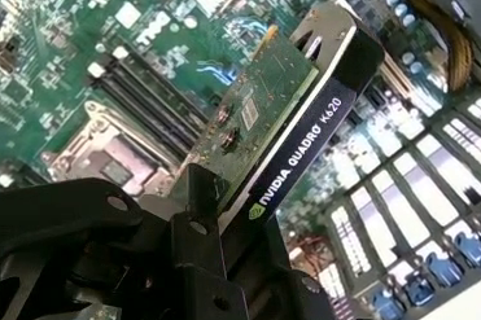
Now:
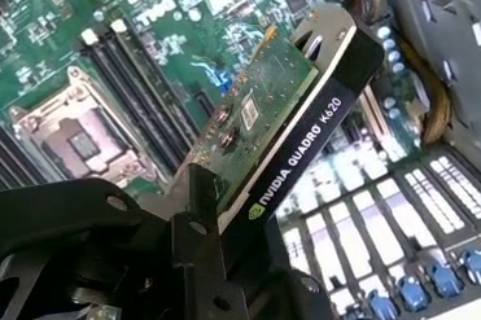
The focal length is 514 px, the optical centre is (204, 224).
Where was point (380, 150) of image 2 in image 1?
[411, 108]
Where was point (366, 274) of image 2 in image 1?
[424, 239]
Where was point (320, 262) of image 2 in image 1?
[372, 237]
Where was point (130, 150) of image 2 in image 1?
[160, 167]
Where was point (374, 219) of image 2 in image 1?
[419, 181]
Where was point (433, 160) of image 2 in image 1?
[470, 104]
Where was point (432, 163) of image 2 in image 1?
[470, 109]
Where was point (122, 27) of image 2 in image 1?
[124, 53]
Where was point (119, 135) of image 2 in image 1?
[147, 155]
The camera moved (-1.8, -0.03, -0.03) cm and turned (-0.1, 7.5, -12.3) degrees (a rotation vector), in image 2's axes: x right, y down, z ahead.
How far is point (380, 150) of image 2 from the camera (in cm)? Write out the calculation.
In image 1: (411, 108)
Lens distortion: small
With the camera's turn undone = (411, 108) rotated by (0.1, -7.5, 12.3) degrees = (356, 150)
Shift in x = 356 − 380 = -24 px
Pixels from centre = 356 − 204 = 152 px
Depth = (focal length × move right − pixels from centre × move ahead) / shift = (514 × (-1.8) − 152 × (-0.03)) / (-24) = (-925.2 − (-4.56)) / (-24) = -920.64 / (-24) = 38.4 cm
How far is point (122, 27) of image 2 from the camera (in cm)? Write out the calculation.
In image 1: (124, 53)
Lens distortion: small
With the camera's turn undone = (124, 53) rotated by (0.1, -7.5, 12.3) degrees = (94, 27)
Shift in x = 94 − 122 = -28 px
Pixels from centre = 94 − 204 = -110 px
Depth = (focal length × move right − pixels from centre × move ahead) / shift = (514 × (-1.8) − (-110) × (-0.03)) / (-28) = (-925.2 − 3.3) / (-28) = -928.5 / (-28) = 33.2 cm
